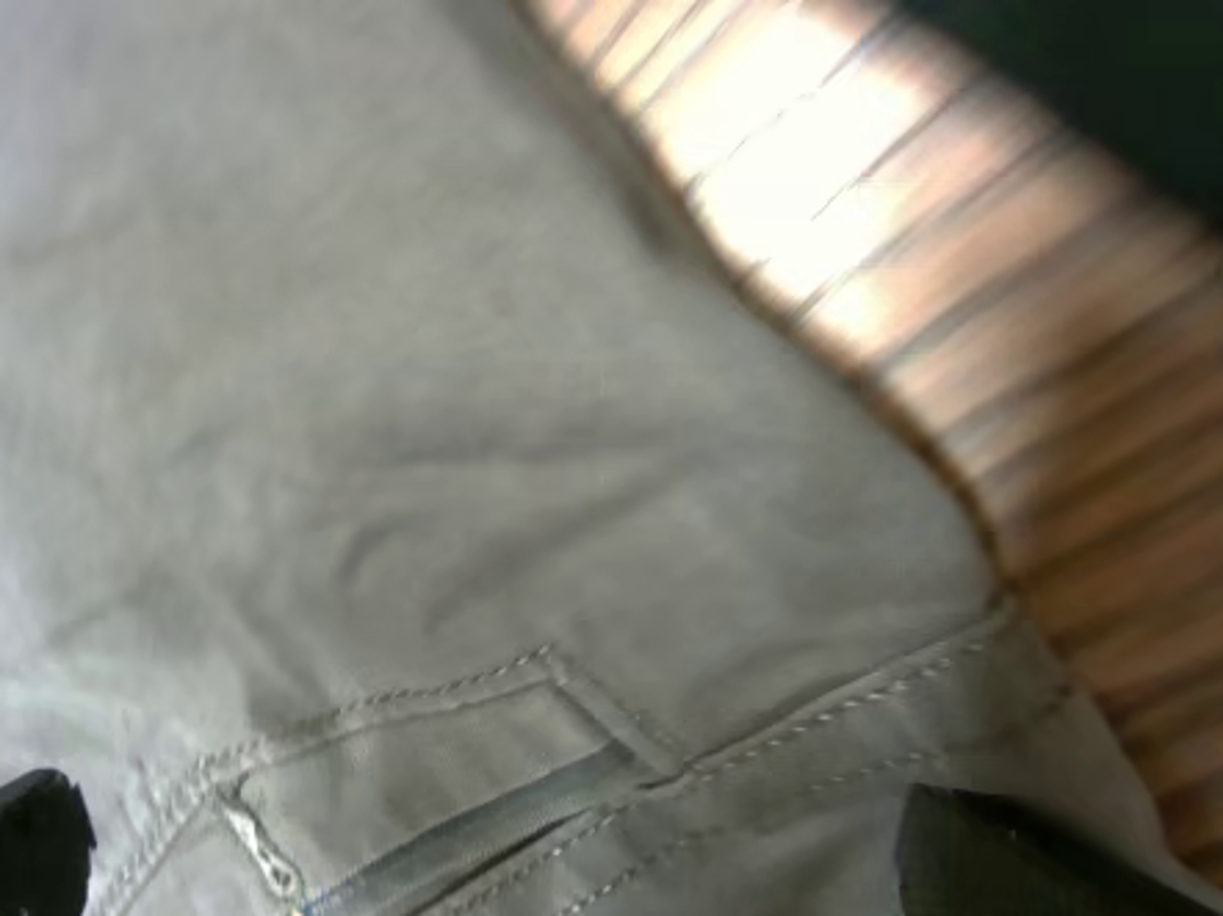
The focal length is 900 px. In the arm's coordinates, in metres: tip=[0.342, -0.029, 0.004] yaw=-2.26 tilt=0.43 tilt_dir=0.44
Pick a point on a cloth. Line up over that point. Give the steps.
Cloth: pixel (239, 460)
Where the gripper would land: (554, 742)
Gap right in the image ~ -0.047 m
Gap up in the image ~ 0.031 m
Image right, in the arm's axes = (cos(yaw), sin(yaw)) = (cos(-2.26), sin(-2.26)) = (-0.636, -0.772)
Image up, in the arm's axes = (-sin(yaw), cos(yaw)) = (0.772, -0.636)
Move = gap right * image right + gap up * image up = -0.047 * (-0.636, -0.772) + 0.031 * (0.772, -0.636) = (0.054, 0.017) m
New position = tip + move = (0.342, -0.029) + (0.054, 0.017) = (0.396, -0.012) m
Length of the move = sqrt(0.054**2 + 0.017**2) = 0.057 m
Lined up to begin with (within 0.02 m)? 0.057 >= 0.02, so no
